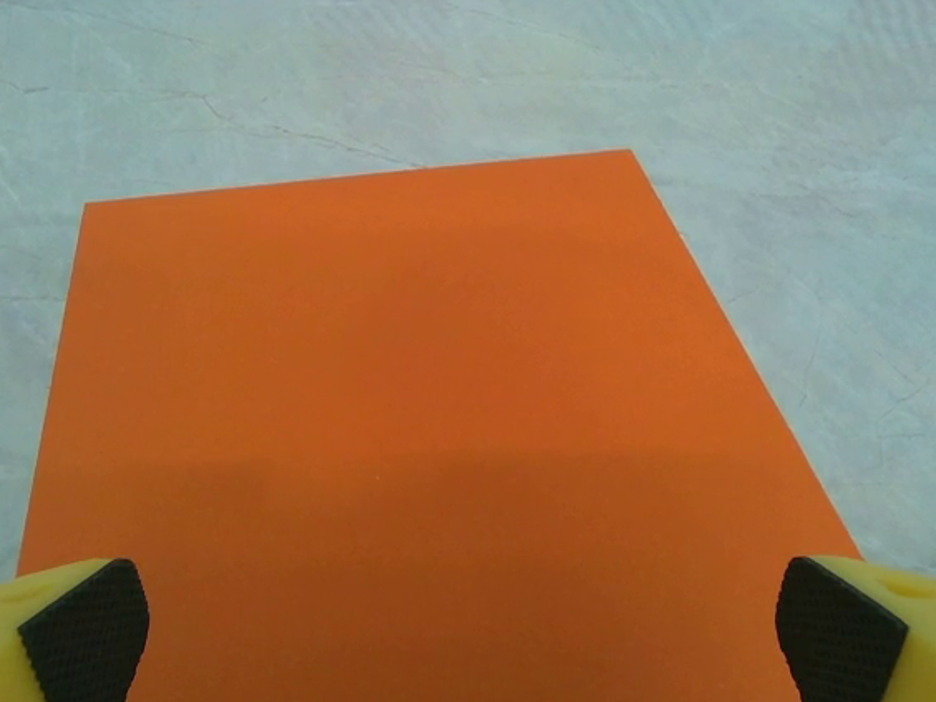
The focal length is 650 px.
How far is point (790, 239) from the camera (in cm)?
21.6
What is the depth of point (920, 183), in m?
0.236
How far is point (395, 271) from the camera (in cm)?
20.0
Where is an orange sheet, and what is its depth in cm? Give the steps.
Pixel: (432, 443)
Edge pixels: (42, 448), (799, 448)
Size in the image = 799 - 42 = 757 px
Actual size ≈ 19.2 cm
Depth = focal length × actual size / size in the image = 650 × 19.2 / 757 = 16.5 cm
